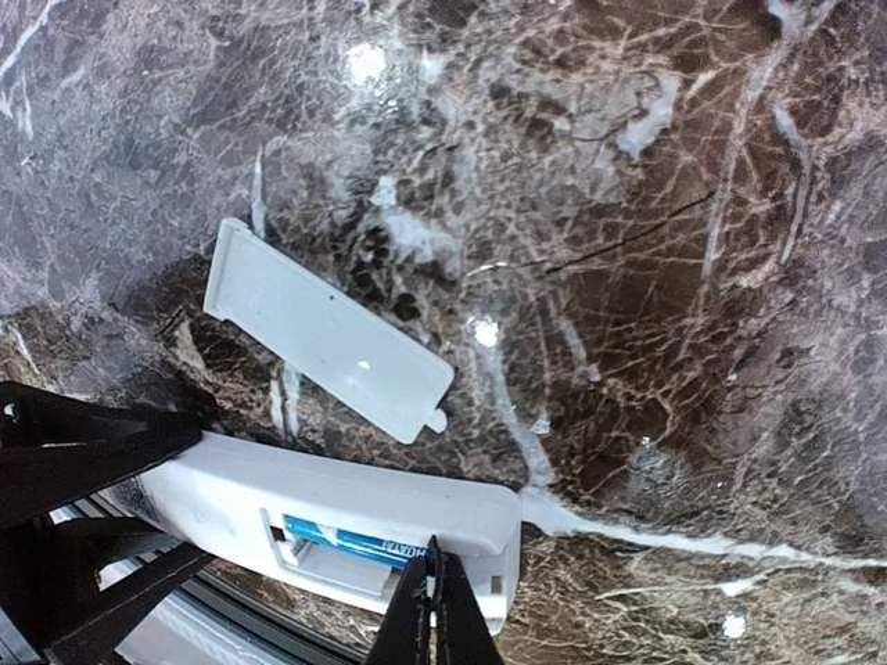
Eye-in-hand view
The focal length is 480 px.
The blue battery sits 10 cm from the camera.
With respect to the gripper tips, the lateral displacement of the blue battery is 1 cm left.
